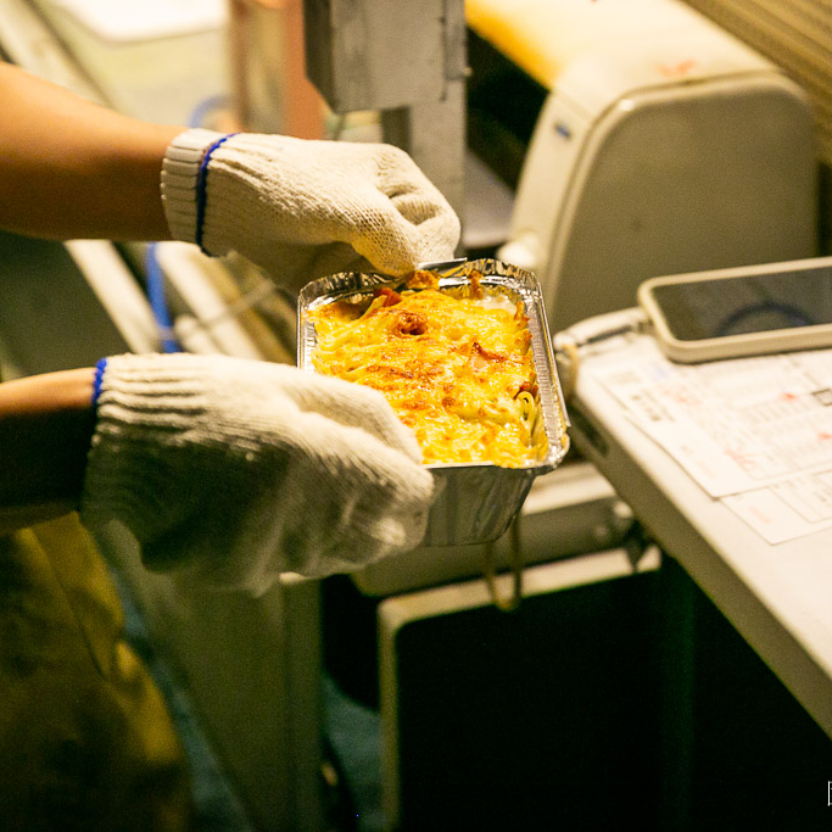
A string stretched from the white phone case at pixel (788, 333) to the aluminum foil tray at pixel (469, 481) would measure 35 cm.
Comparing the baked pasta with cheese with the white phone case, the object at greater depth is the white phone case.
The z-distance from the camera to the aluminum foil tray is 77 cm.
